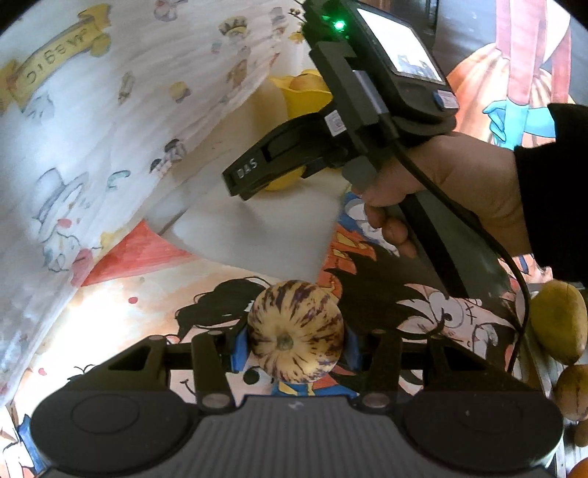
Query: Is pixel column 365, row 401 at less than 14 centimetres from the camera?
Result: yes
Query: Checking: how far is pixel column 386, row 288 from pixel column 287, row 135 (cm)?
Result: approximately 12.8 centimetres
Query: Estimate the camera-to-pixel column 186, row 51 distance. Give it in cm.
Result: approximately 15.2 centimetres
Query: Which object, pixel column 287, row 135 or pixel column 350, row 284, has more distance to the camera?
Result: pixel column 350, row 284
